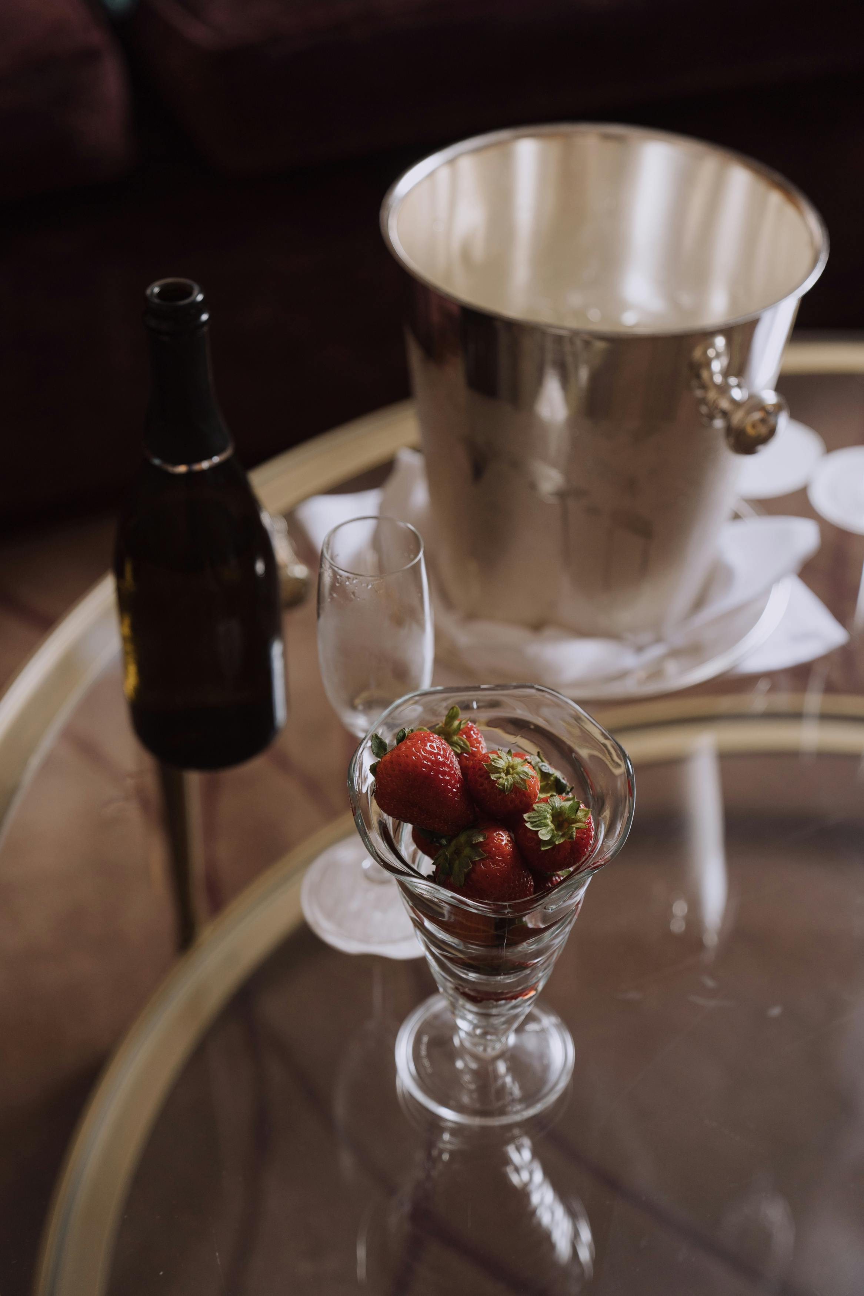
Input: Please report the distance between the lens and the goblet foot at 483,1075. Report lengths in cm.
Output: roughly 80.8 cm
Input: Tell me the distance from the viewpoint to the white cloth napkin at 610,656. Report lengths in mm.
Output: roughly 954 mm
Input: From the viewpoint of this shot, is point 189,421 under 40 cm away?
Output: no
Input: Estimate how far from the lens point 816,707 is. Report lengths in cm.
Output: roughly 98.2 cm
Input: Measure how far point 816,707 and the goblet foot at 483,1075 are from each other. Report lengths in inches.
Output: roughly 11.6 in
